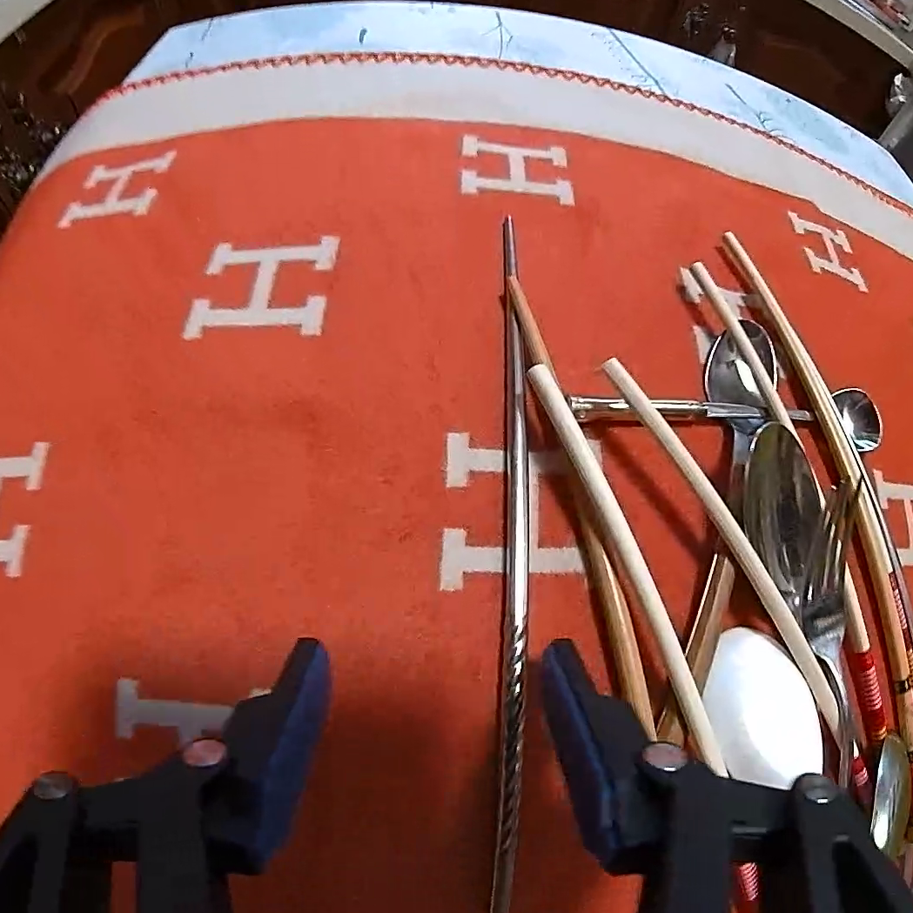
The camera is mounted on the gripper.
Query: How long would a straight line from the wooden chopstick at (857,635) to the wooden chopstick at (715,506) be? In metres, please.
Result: around 0.079 metres
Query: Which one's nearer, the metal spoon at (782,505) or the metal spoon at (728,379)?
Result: the metal spoon at (782,505)
